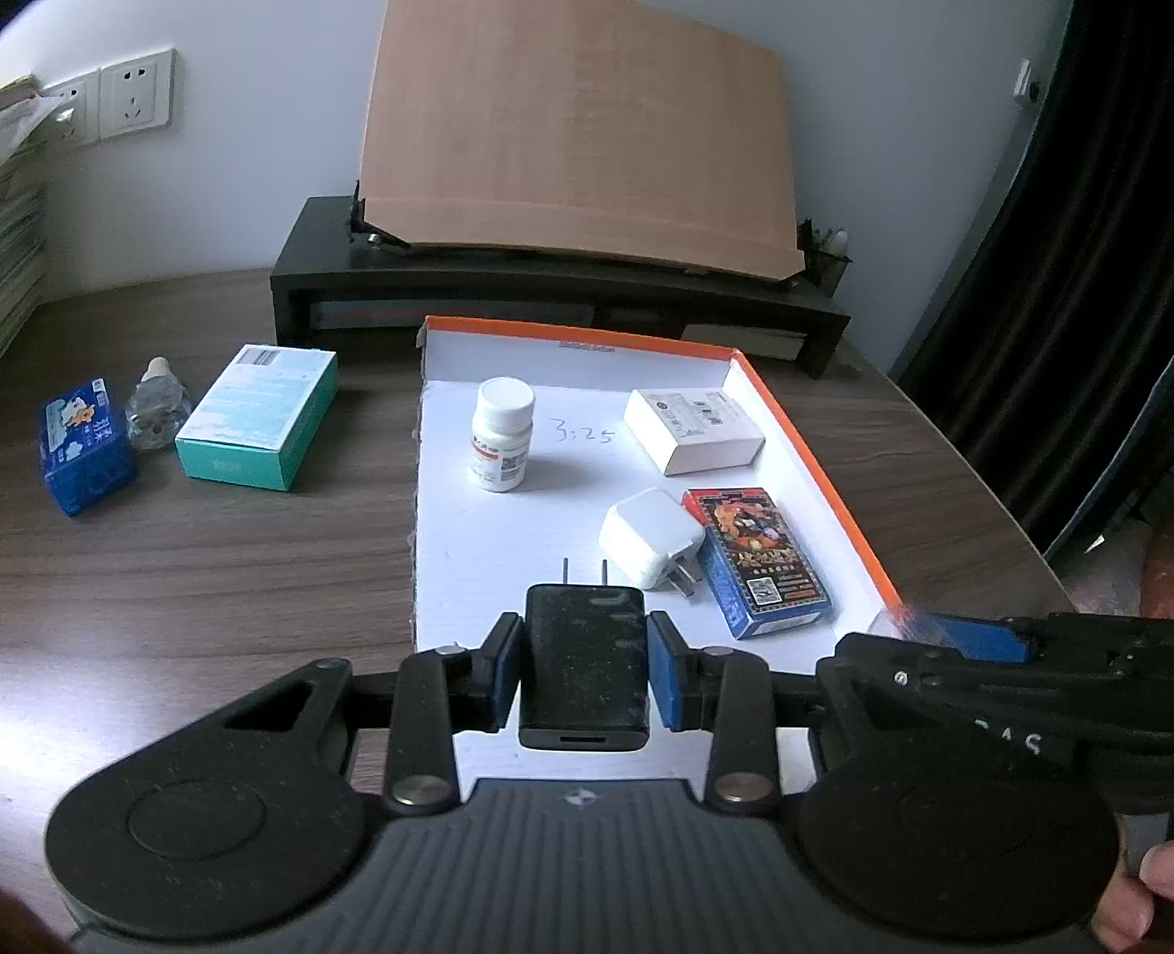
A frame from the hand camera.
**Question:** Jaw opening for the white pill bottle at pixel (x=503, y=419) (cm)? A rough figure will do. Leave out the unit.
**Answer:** 3

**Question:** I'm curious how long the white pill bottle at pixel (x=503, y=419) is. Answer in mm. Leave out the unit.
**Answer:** 65

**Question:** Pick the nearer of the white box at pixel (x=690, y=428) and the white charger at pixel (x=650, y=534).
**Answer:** white charger

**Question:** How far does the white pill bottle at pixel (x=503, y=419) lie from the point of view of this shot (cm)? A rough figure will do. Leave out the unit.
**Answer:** 27

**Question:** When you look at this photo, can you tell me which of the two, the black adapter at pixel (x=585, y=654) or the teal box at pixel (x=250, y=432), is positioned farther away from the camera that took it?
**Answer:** teal box

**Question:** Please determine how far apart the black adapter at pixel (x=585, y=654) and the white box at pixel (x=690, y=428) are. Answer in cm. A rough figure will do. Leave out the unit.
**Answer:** 23

